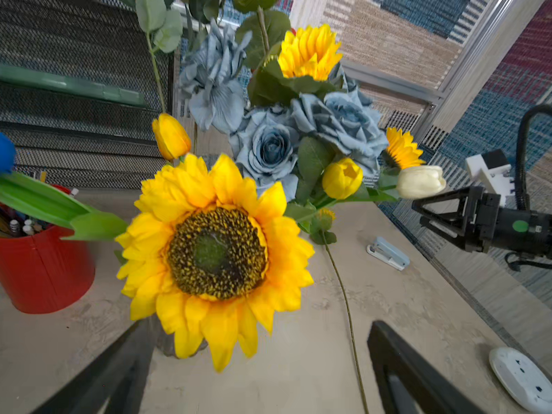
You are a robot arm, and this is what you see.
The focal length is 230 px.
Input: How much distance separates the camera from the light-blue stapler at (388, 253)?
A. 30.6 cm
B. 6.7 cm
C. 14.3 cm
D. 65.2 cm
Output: D
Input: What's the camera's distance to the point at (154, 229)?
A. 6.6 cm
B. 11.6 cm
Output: B
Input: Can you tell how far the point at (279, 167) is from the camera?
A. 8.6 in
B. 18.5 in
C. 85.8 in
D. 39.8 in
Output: A
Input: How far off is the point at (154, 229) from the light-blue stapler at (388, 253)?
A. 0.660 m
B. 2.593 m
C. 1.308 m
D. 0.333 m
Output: A
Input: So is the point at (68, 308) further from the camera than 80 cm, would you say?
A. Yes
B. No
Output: B
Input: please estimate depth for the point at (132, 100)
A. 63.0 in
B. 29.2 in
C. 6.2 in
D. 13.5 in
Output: D
